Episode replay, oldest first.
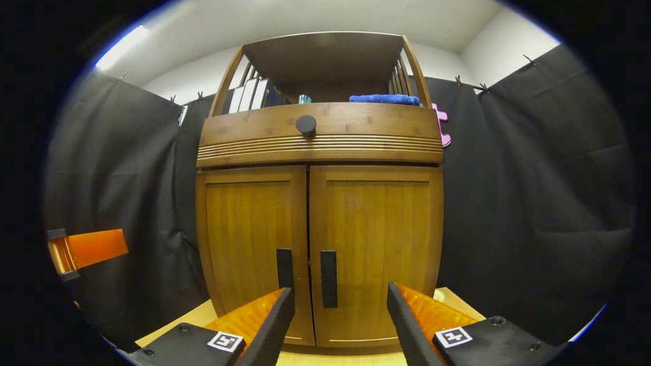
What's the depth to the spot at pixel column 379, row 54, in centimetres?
Approx. 65.5 centimetres.

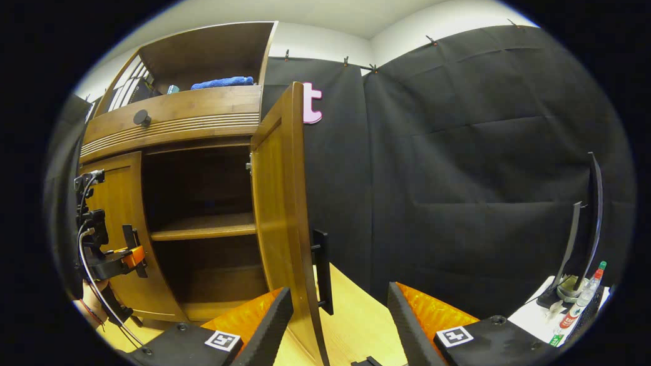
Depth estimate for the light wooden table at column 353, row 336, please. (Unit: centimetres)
Approx. 41.4 centimetres.

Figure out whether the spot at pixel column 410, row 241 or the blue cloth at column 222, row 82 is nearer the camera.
The blue cloth at column 222, row 82.

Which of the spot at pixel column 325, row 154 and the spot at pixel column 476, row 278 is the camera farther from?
The spot at pixel column 325, row 154.

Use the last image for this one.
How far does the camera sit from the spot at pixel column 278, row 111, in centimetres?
Approx. 22.5 centimetres.

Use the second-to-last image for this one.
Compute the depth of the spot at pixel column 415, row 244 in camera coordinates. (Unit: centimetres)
Approx. 38.4 centimetres.

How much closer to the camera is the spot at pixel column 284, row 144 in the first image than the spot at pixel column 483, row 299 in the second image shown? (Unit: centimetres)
8.3 centimetres.

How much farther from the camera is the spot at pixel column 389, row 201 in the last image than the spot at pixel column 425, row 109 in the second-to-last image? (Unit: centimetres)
63.8 centimetres.

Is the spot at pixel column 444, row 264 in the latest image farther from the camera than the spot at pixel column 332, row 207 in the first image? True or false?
True.

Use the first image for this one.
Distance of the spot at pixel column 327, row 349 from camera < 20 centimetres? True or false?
False.

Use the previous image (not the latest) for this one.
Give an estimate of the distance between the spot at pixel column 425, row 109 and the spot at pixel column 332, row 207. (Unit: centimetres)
Approx. 35.8 centimetres.

